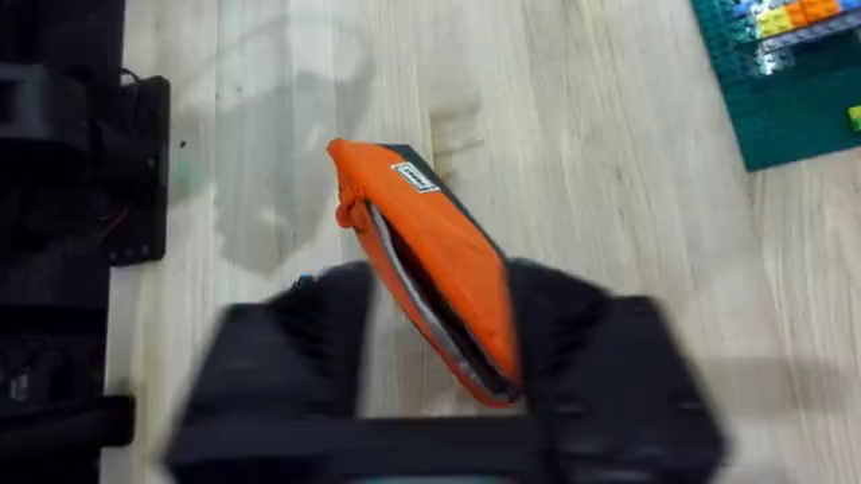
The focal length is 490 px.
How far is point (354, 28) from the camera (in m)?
0.475
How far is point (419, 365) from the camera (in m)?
0.396
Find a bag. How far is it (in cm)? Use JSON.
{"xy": [431, 256], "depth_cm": 30.9}
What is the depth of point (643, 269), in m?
0.358
